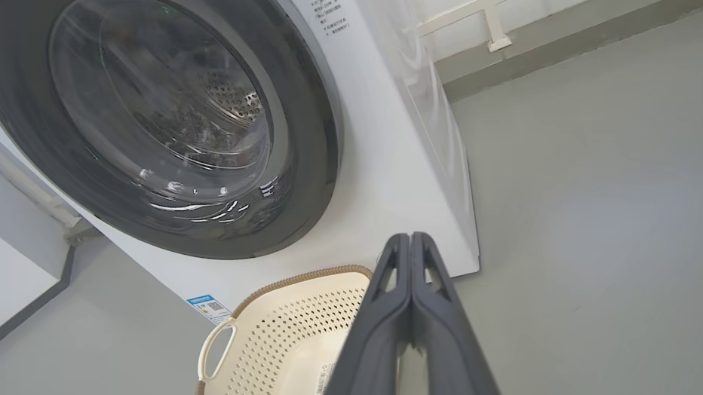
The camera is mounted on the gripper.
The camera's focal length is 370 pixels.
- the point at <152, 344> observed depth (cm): 97.0
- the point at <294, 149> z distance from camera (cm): 46.4
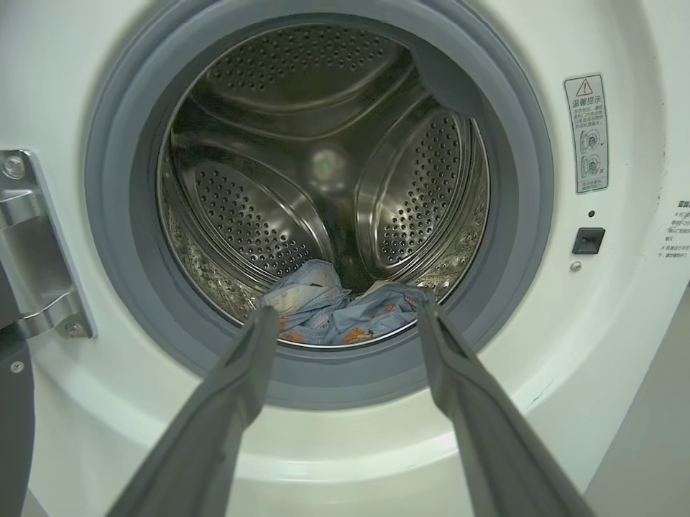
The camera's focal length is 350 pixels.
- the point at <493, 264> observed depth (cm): 28.2
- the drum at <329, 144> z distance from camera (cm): 53.0
